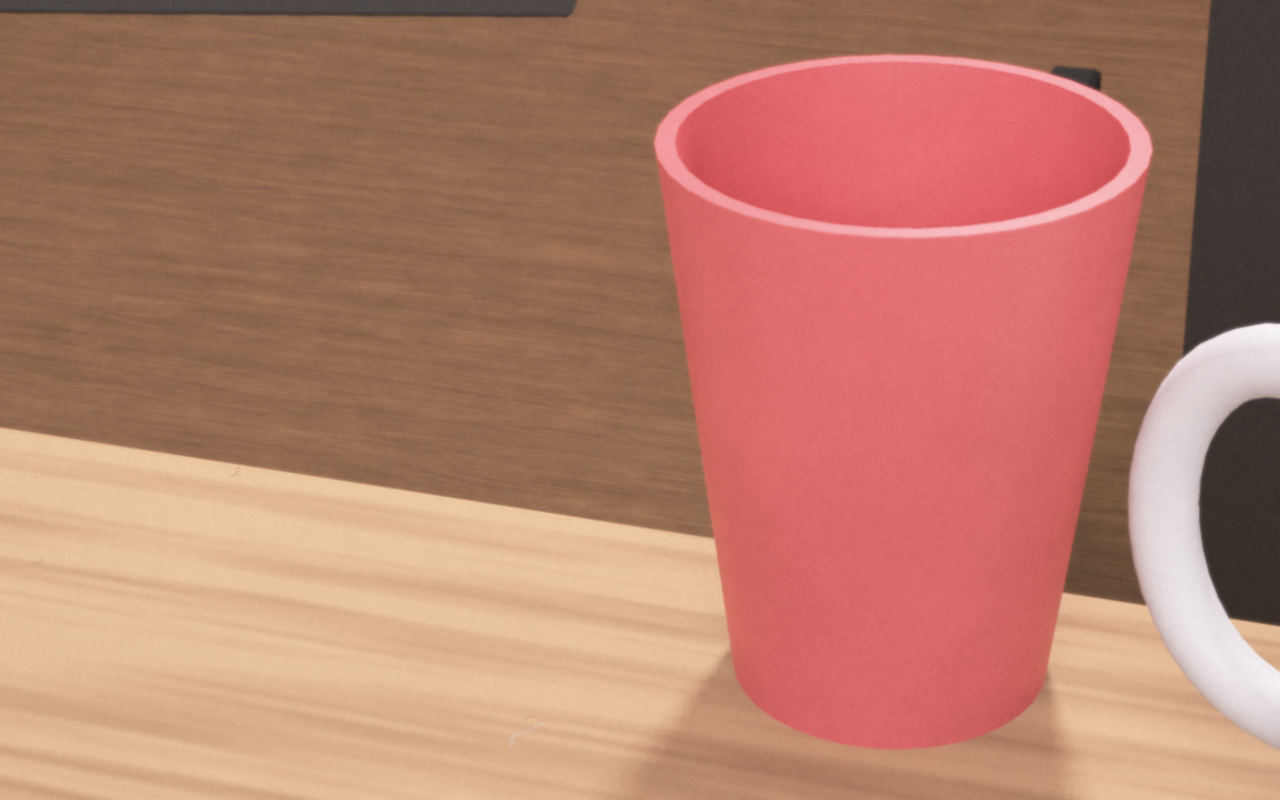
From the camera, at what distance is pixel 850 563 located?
39.1cm

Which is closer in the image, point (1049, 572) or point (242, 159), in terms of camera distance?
point (1049, 572)

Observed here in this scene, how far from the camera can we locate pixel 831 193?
427 mm

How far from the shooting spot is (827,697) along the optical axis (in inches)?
16.05

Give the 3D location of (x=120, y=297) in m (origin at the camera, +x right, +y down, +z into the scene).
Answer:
(-0.511, -0.101, 2.582)

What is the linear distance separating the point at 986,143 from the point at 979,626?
79 mm

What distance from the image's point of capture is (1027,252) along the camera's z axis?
0.36 meters

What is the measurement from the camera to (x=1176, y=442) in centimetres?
36.8

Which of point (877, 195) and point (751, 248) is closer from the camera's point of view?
point (751, 248)

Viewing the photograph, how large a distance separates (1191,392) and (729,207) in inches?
2.72

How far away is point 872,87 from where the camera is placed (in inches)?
16.63

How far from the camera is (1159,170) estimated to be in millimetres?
2811

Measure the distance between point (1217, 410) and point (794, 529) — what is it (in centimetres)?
6.7

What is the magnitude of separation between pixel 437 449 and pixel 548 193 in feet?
1.90

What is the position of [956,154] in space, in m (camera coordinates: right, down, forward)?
(0.051, -0.040, 0.424)

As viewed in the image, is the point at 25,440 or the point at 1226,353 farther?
the point at 25,440

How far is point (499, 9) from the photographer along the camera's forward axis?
0.37 metres

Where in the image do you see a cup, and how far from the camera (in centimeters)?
(897, 373), 37.1 centimeters
